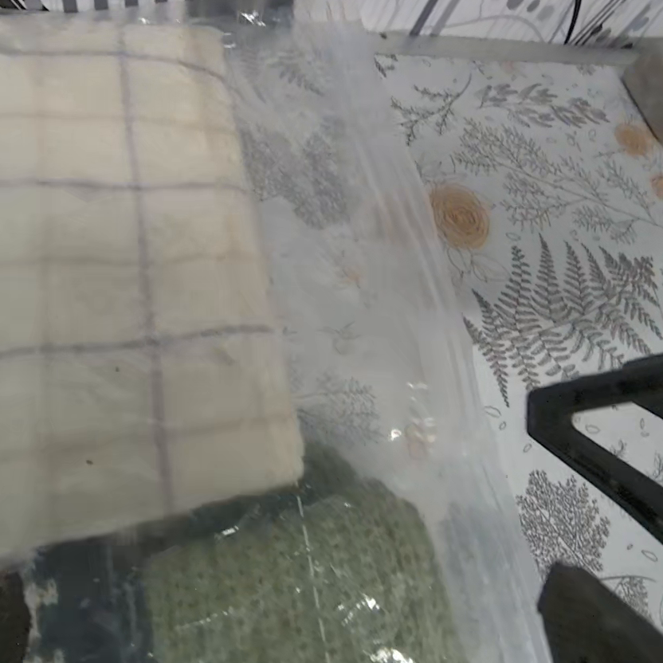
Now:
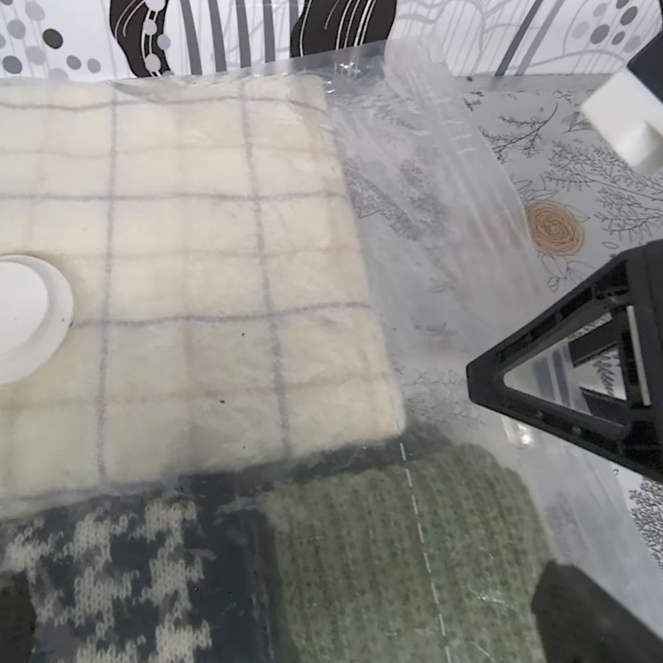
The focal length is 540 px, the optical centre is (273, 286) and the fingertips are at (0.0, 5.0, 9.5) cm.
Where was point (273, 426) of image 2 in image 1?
[153, 485]
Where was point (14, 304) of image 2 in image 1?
out of view
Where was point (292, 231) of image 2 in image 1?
[180, 233]
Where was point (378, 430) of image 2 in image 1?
[274, 481]
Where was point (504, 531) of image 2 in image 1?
[401, 583]
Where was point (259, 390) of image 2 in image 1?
[136, 440]
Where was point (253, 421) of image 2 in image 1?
[129, 479]
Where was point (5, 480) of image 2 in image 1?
out of view
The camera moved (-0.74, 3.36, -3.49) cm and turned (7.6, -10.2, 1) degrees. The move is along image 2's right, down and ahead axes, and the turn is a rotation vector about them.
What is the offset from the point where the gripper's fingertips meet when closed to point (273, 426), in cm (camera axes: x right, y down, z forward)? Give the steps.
Same point in image 1: (153, 485)
Lens distortion: small
Corrected for the turn = (153, 485) rotated by (-7.6, 10.2, -1) degrees = (251, 567)
Parallax in y = 567 − 426 = 141 px
Pixels from centre = 567 − 286 = 281 px
Depth = (focal length × move down − pixels from centre × move ahead) ÷ parallax = (540 × 3.36 − 281 × (-3.49)) ÷ 141 = (1814.4 − (-980.69)) ÷ 141 = 2795.09 ÷ 141 = 19.8 cm
Right of the camera ≈ 0.0 cm
Down from the camera ≈ 4.8 cm
From the fingertips = (right, down, depth) − fingertips = (0.0, 4.8, 19.8) − (0.0, 5.0, 9.5) = (0.0, -0.2, 10.3) cm
Would closing now pinch that exact spot? no
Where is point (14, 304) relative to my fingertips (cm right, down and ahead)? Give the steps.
Same point in image 1: out of view, so can't triangulate
Depth by eye ≈ 21.2 cm
Right of the camera = (x − centre x) × depth ÷ focal length = (14 − 273) × 21.2 ÷ 540 = -10.2 cm
Down from the camera = (y − centre y) × depth ÷ focal length = (304 − 286) × 21.2 ÷ 540 = 0.7 cm
From the fingertips = (right, down, depth) − fingertips = (-10.2, 0.7, 21.2) − (0.0, 5.0, 9.5) = (-10.2, -4.3, 11.7) cm
Would closing now pinch that exact spot? no
